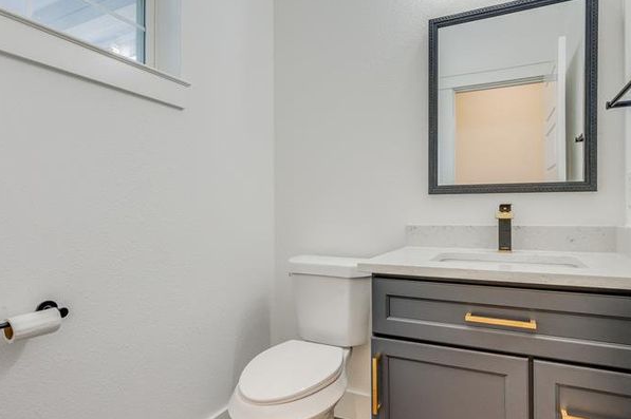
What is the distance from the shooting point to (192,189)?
1.59m

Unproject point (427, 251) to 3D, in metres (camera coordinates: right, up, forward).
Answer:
(0.48, -0.18, 1.57)

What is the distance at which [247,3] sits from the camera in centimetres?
192

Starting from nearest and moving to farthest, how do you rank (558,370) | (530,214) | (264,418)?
(558,370)
(264,418)
(530,214)

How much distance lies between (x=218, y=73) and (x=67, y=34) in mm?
657

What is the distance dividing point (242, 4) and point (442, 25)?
97cm

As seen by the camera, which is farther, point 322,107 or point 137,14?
point 322,107

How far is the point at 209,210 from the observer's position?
1675mm

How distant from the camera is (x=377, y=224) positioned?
5.96 ft

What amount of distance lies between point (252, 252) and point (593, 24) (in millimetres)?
1761

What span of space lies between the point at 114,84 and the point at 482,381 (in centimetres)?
149

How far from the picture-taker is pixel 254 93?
1.96 m

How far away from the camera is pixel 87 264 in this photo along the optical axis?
1224 mm

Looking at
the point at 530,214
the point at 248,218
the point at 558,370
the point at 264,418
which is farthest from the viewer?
the point at 248,218

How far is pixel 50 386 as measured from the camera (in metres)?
1.12

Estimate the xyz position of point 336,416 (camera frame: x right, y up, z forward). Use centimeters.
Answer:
(12, -106, 189)

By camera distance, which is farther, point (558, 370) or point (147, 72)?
point (147, 72)

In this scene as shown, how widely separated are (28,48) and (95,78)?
18 centimetres

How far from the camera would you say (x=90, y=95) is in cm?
123

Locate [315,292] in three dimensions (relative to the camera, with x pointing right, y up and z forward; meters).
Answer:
(0.01, -0.38, 1.68)

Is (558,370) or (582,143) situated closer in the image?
(558,370)

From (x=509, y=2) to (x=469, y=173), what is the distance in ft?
2.40

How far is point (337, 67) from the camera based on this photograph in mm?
1921
